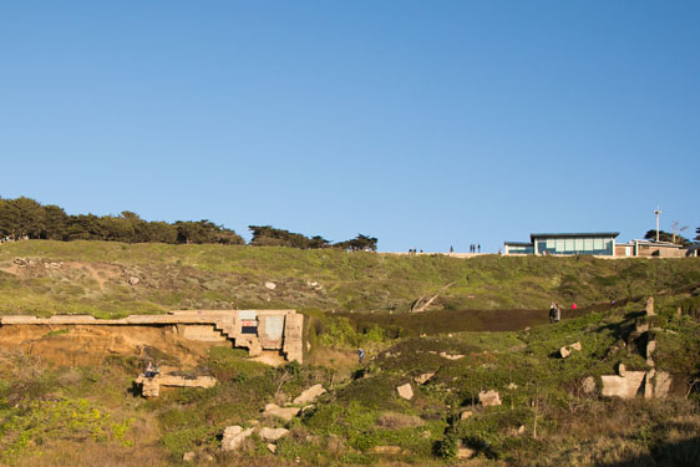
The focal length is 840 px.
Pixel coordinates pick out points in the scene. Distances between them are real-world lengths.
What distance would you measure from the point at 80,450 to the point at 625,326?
56.4ft

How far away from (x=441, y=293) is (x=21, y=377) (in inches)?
1589

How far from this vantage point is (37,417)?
82.7 ft

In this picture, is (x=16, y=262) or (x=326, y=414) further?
(x=16, y=262)

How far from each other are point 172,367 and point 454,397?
36.8 feet

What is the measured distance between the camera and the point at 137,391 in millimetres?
28368

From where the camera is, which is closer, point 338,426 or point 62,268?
point 338,426

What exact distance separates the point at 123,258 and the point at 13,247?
11044 mm

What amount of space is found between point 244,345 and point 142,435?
7793 mm

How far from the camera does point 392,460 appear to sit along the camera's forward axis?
70.1ft

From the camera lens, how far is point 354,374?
92.7 feet

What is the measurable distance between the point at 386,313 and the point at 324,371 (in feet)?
57.1

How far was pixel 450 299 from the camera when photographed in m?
61.3

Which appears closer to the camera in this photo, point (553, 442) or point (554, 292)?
point (553, 442)

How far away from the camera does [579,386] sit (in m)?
23.5

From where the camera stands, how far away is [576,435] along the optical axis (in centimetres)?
2047

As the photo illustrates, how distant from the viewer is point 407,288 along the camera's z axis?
68.6 meters

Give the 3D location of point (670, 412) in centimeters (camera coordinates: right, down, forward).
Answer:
(754, 428, 2053)

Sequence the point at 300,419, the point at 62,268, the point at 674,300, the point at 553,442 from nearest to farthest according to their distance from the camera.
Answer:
the point at 553,442, the point at 300,419, the point at 674,300, the point at 62,268

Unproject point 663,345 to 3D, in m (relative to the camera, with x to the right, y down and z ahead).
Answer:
(8.59, 3.15, 24.11)

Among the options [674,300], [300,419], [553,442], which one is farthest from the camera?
[674,300]

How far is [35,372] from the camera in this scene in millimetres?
29197

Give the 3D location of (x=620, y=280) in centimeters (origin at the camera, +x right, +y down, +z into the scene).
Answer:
(2284, 419, 7435)
